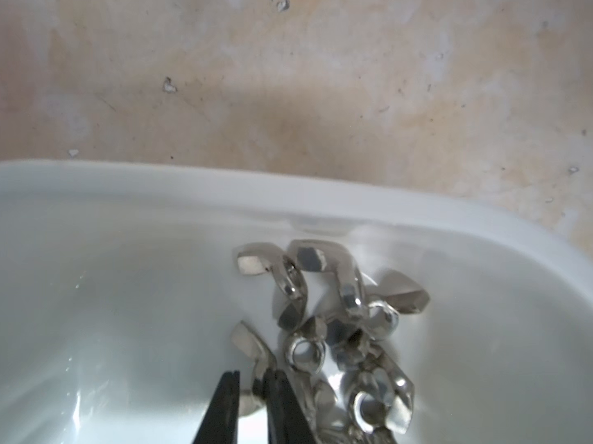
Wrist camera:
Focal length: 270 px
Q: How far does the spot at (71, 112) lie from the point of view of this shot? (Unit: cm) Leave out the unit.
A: 9.9
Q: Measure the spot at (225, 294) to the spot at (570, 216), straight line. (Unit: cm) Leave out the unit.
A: 14.2
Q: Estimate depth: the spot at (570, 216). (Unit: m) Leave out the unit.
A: 0.127
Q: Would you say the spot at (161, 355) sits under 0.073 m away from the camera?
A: no
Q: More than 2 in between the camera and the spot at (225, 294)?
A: yes
